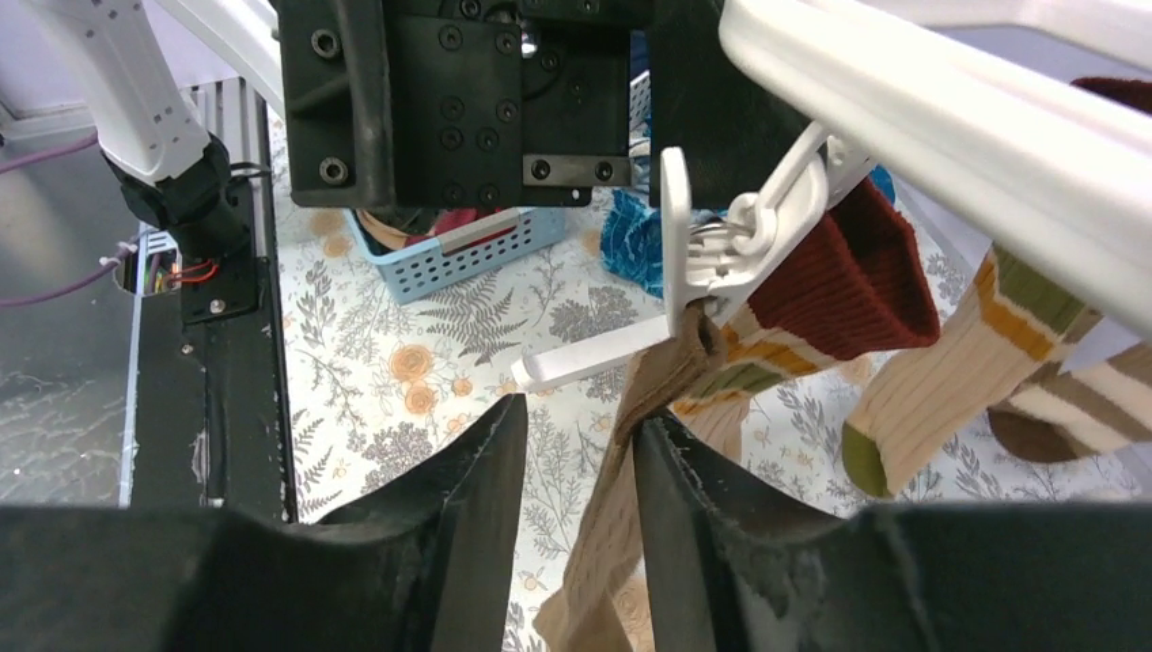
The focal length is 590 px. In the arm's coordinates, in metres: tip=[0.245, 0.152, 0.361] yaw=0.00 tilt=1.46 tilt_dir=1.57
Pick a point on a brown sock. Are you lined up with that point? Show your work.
Brown sock: pixel (697, 352)
Spot straight below the gripper: (570, 612)
Gap right in the picture ≈ 0.023 m
Gap up in the picture ≈ -0.006 m (measured in the arm's xy plane; from this camera angle, the point appears above the landing spot)
Picture right, in the arm's axes = (cos(yaw), sin(yaw)) = (cos(0.00), sin(0.00)) = (1.000, 0.000)
Picture up, in the arm's axes = (-sin(yaw), cos(yaw)) = (0.000, 1.000)
Move = gap right × picture right + gap up × picture up = 0.023 × (1.000, 0.000) + (-0.006) × (0.000, 1.000) = (0.023, -0.006) m
New position = tip + move = (0.245, 0.152) + (0.023, -0.006) = (0.268, 0.146) m
Distance to move = √(0.023² + (-0.006)²) = 0.024 m
Lined up (within 0.02 m)? 0.024 ≥ 0.02, so no
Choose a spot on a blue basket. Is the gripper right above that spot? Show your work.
Blue basket: pixel (446, 258)
Spot straight below the gripper: (570, 612)
Gap right in the picture ≈ -0.126 m
Gap up in the picture ≈ 0.305 m
Picture right, in the arm's axes = (cos(yaw), sin(yaw)) = (cos(0.00), sin(0.00)) = (1.000, 0.000)
Picture up, in the arm's axes = (-sin(yaw), cos(yaw)) = (0.000, 1.000)
Move = gap right × picture right + gap up × picture up = -0.126 × (1.000, 0.000) + 0.305 × (0.000, 1.000) = (-0.126, 0.305) m
New position = tip + move = (0.245, 0.152) + (-0.126, 0.305) = (0.119, 0.457) m
Distance to move = √((-0.126)² + 0.305²) = 0.330 m
Lined up (within 0.02 m)? 0.330 ≥ 0.02, so no
